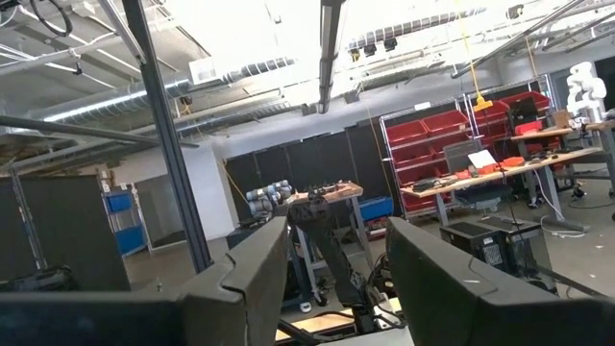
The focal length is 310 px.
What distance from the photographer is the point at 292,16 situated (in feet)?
11.568

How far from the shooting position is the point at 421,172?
437.1 cm

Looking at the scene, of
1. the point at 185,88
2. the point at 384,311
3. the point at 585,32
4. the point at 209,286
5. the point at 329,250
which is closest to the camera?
the point at 209,286

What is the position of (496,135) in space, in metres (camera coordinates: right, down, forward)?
(2.595, -0.556, 4.279)

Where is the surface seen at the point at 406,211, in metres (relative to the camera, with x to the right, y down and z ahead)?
(1.412, 0.528, 4.475)

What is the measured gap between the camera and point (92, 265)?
2618 mm

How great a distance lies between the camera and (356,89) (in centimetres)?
494.9

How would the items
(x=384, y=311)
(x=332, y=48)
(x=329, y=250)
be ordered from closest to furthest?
(x=329, y=250) < (x=384, y=311) < (x=332, y=48)

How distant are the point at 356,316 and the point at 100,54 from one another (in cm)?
386.2

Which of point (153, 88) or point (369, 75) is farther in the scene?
point (369, 75)

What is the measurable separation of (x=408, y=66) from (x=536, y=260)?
3.511 meters

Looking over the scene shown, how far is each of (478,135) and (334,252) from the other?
4.323m

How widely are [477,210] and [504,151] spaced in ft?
3.968

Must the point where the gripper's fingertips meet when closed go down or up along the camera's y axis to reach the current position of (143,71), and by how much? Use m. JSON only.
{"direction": "up", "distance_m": 0.271}

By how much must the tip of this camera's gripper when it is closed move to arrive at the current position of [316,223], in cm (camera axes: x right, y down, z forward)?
(0.7, 8.7, 57.3)

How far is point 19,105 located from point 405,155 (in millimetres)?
4850

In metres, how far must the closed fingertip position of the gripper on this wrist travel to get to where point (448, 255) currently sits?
0.041

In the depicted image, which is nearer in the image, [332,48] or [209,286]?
[209,286]

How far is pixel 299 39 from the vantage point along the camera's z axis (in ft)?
12.660

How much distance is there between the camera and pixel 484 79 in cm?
482.7

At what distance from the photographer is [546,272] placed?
2.152 meters

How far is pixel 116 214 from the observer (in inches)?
152.27

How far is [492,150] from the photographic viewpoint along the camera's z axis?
4.206 metres

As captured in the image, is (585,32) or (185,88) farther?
(585,32)

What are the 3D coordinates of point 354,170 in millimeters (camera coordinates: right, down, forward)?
(680, -69, 4686)

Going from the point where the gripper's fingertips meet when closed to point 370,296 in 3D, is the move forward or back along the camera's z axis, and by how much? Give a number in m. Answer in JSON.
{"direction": "forward", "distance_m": 0.691}

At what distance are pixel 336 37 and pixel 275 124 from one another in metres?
2.489
